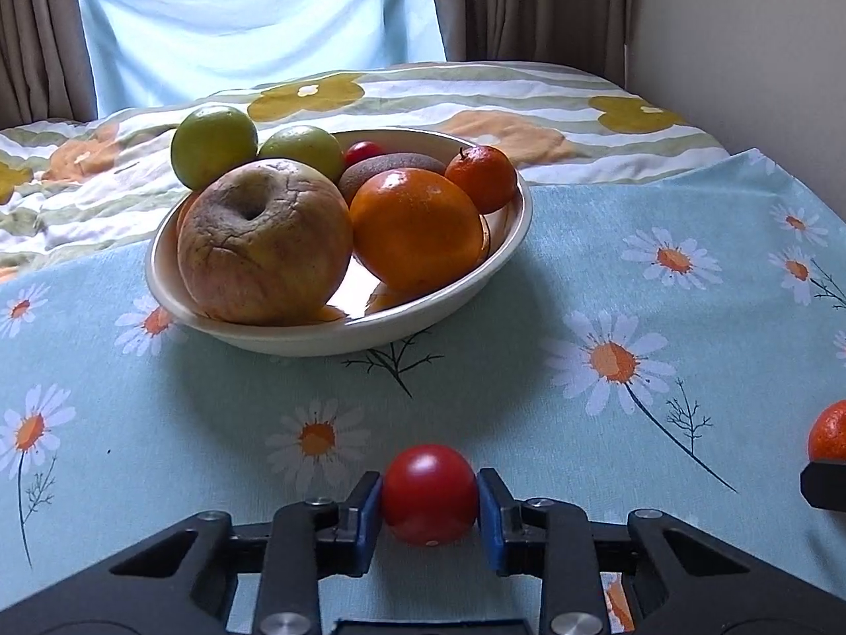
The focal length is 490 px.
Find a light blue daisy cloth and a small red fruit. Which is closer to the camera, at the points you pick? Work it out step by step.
Light blue daisy cloth: pixel (661, 347), depth ≈ 21.4 cm
Small red fruit: pixel (429, 497), depth ≈ 13.7 cm
Depths: 13.7 < 21.4
Answer: small red fruit
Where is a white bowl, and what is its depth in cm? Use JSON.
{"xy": [363, 329], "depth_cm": 17.8}
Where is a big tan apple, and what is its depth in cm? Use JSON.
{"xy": [264, 243], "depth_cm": 16.5}
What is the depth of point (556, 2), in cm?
111.6
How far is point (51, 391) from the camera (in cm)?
21.0
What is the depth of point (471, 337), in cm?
22.2
